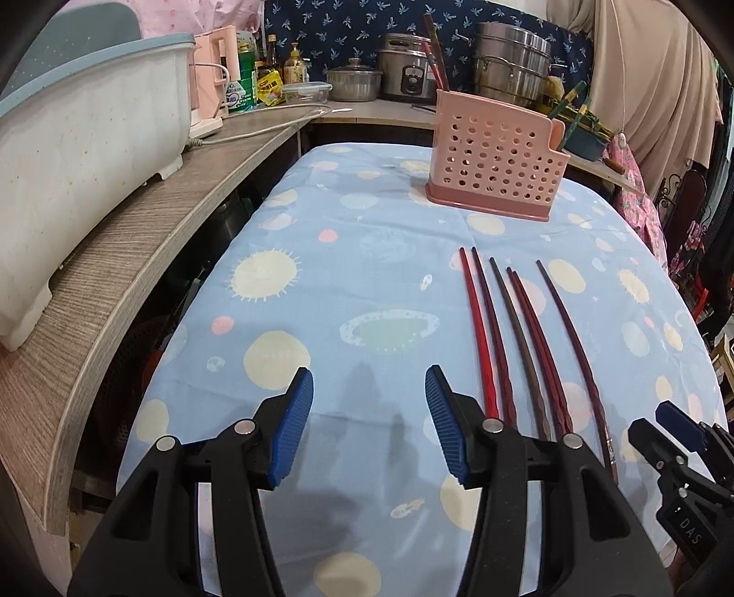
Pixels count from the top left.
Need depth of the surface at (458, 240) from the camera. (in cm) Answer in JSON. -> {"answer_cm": 28.6}
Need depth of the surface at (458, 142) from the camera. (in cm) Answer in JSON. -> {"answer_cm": 28.3}
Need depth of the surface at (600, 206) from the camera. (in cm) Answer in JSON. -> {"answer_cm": 42.2}
